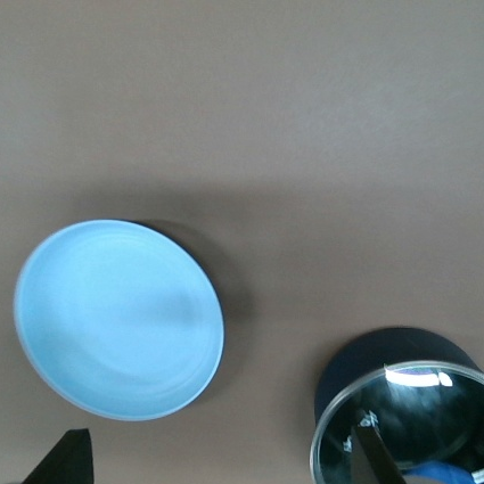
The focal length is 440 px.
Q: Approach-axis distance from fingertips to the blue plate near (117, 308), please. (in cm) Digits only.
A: 26.1
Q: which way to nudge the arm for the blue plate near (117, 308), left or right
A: left
